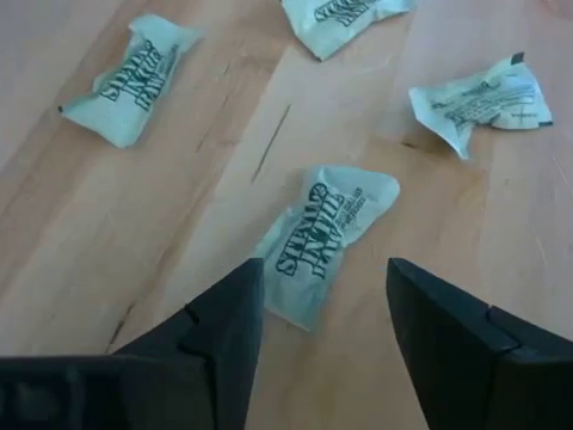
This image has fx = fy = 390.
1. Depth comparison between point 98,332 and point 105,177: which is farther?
Point 105,177.
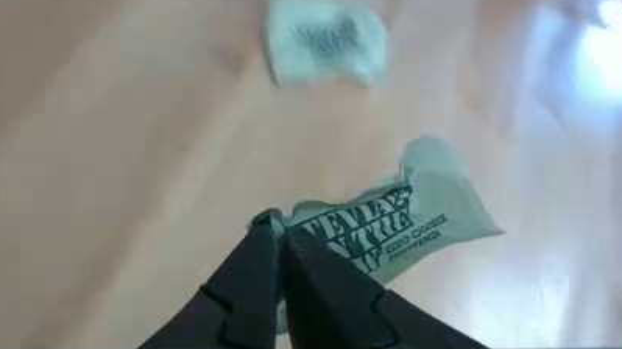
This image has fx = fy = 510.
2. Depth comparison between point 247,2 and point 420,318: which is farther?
Point 247,2.
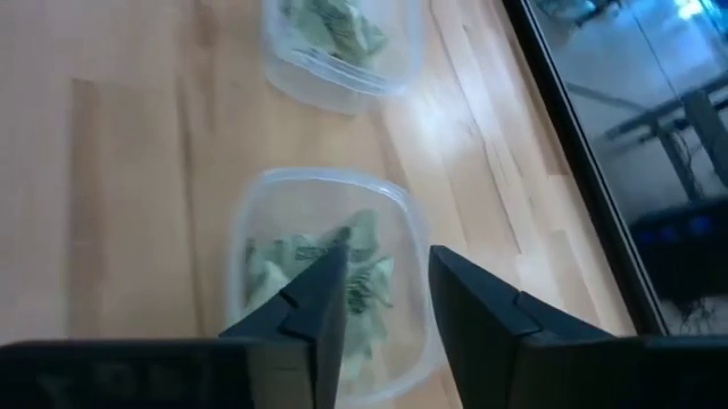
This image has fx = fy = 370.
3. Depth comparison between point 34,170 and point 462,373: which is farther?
Point 34,170.
